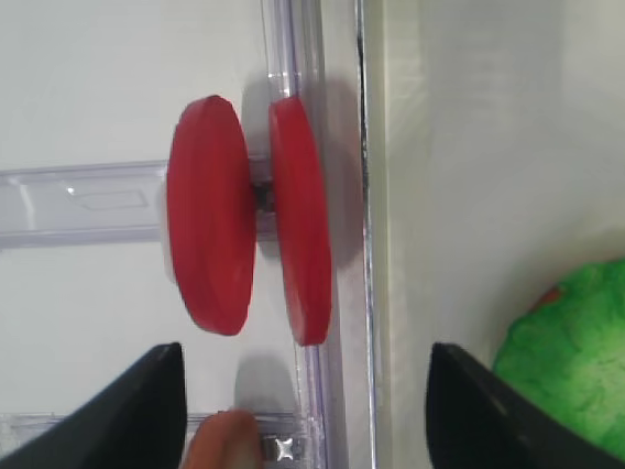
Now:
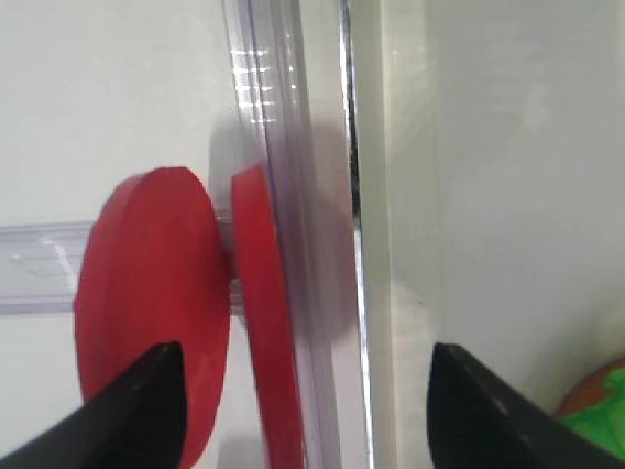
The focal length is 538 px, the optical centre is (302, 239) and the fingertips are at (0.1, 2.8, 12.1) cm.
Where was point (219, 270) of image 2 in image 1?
[249, 201]
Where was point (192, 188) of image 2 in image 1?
[234, 123]
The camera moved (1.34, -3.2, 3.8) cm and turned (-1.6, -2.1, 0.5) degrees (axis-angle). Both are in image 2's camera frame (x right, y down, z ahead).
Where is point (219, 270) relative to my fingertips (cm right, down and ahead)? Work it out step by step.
Match in image 1: (249, 201)
Lens distortion: small
With the camera's turn undone = (249, 201) rotated by (1.6, 2.1, -0.5) degrees = (268, 186)
Disparity in y = 186 - 270 = -84 px
Pixels from centre = 186 - 239 = -53 px
Depth = (focal length * move down - pixels from centre * move ahead) / disparity = (538 * (-3.2) - (-53) * 3.8) / (-84) = (-1721.6 - (-201.4)) / (-84) = -1520.2 / (-84) = 18.1 cm
Right of the camera = (x - centre x) * depth / focal length = (219 - 302) * 18.1 / 538 = -2.8 cm
Down from the camera = (y - centre y) * depth / focal length = (270 - 239) * 18.1 / 538 = 1.0 cm
Offset = (right, down, depth) - fingertips = (-2.8, 1.0, 18.1) - (0.1, 2.8, 12.1) = (-2.9, -1.8, 6.0) cm
Between the fingers? no
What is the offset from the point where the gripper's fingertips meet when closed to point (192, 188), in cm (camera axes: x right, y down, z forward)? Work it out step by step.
Match in image 1: (234, 123)
Lens distortion: small
With the camera's turn undone = (234, 123) rotated by (1.6, 2.1, -0.5) degrees = (253, 108)
Disparity in y = 108 - 188 = -80 px
Pixels from centre = 108 - 239 = -131 px
Depth = (focal length * move down - pixels from centre * move ahead) / disparity = (538 * (-3.2) - (-131) * 3.8) / (-80) = (-1721.6 - (-497.8)) / (-80) = -1223.8 / (-80) = 15.3 cm
Right of the camera = (x - centre x) * depth / focal length = (192 - 302) * 15.3 / 538 = -3.1 cm
Down from the camera = (y - centre y) * depth / focal length = (188 - 239) * 15.3 / 538 = -1.5 cm
Offset = (right, down, depth) - fingertips = (-3.1, -1.5, 15.3) - (0.1, 2.8, 12.1) = (-3.2, -4.3, 3.2) cm
Between the fingers? no
